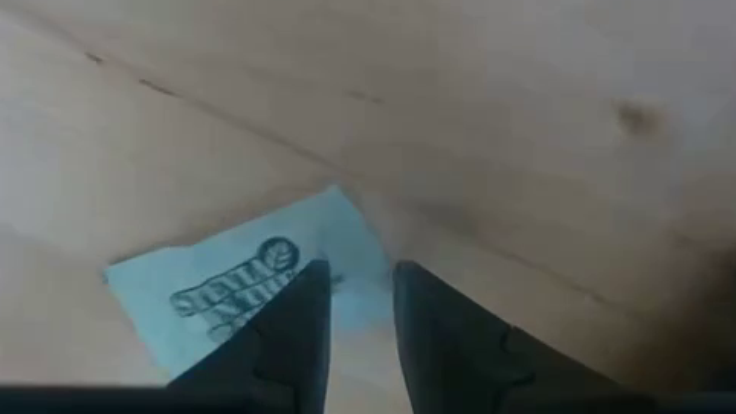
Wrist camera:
1. What left-right and up-down translation of the end effector aligns it with the sachet at 232,286, leaving depth alone (m)?
Left by 0.029 metres and down by 0.005 metres.
2. How much farther forward along the approach axis is the sachet at 232,286 than the fingertips (m)?
0.006 metres.
